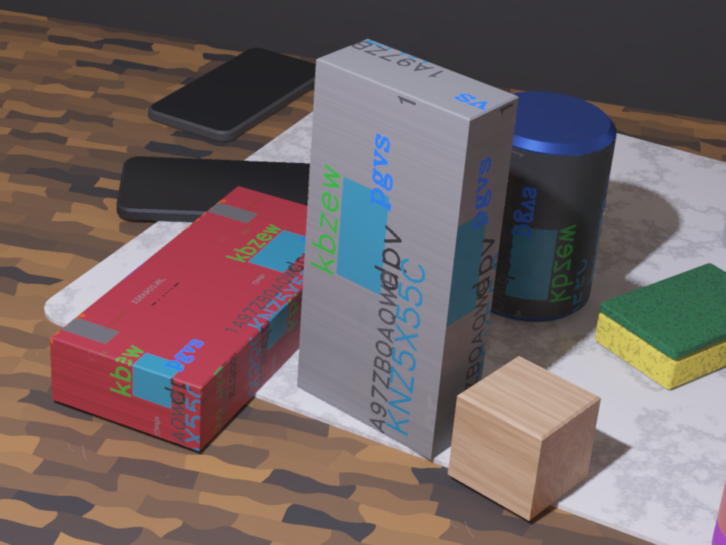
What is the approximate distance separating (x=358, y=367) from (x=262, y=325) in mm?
54

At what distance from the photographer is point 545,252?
850 millimetres

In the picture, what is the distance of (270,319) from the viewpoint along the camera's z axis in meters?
0.791

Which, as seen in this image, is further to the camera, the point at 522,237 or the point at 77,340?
the point at 522,237

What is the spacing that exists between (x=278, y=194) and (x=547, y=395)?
11.54 inches

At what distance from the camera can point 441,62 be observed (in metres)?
1.402

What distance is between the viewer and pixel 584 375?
834 mm

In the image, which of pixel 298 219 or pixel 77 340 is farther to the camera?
pixel 298 219

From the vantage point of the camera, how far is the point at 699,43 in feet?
4.401

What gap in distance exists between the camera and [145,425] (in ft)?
2.498

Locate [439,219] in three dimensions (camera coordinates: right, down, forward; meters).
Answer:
(0.034, -0.024, 0.701)

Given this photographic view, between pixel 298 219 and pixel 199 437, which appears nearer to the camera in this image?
pixel 199 437

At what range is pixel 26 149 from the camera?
3.350 feet

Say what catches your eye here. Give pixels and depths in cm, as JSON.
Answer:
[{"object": "sponge", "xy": [669, 326], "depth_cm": 83.5}, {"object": "phone", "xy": [235, 94], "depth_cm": 109.7}]

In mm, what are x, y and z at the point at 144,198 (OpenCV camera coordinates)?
(-132, -45, 952)

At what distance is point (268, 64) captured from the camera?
1.147 meters

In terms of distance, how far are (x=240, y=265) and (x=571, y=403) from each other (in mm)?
203

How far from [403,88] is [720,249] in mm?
345
